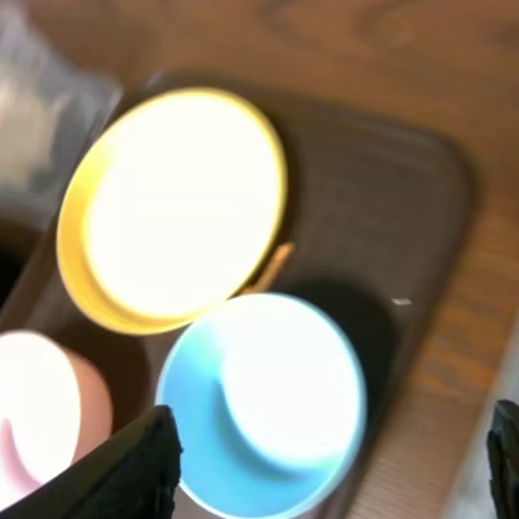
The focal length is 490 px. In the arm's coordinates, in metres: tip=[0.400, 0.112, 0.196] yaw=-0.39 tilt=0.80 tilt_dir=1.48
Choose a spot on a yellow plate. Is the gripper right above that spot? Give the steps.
Yellow plate: pixel (173, 204)
Where the gripper would land: (427, 436)
Gap right in the image ≈ -0.180 m
Gap up in the image ≈ 0.167 m
Image right, in the arm's axes = (cos(yaw), sin(yaw)) = (cos(-0.39), sin(-0.39)) = (0.925, -0.380)
Image up, in the arm's axes = (-sin(yaw), cos(yaw)) = (0.380, 0.925)
Move = gap right × image right + gap up × image up = -0.180 × (0.925, -0.380) + 0.167 × (0.380, 0.925) = (-0.103, 0.223) m
Target = tip + move = (0.400, 0.112) + (-0.103, 0.223) = (0.297, 0.335) m
Length of the move = √((-0.103)² + 0.223²) = 0.246 m
Lined up (within 0.02 m)? 0.246 ≥ 0.02, so no
